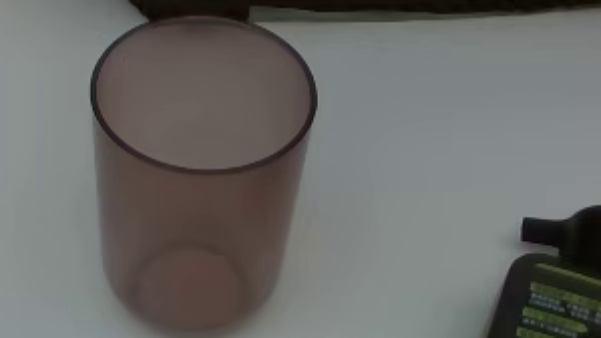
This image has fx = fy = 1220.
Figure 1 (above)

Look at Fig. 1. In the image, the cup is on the left.
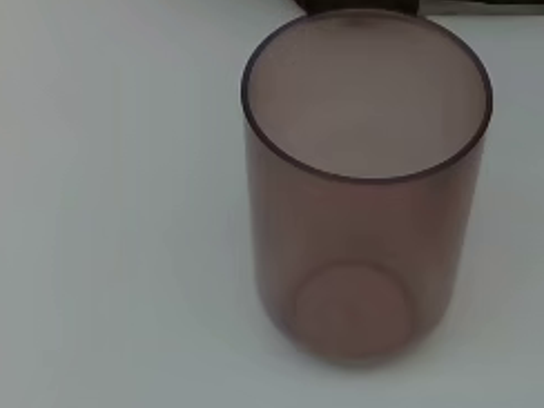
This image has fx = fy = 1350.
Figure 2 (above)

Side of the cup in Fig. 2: right.
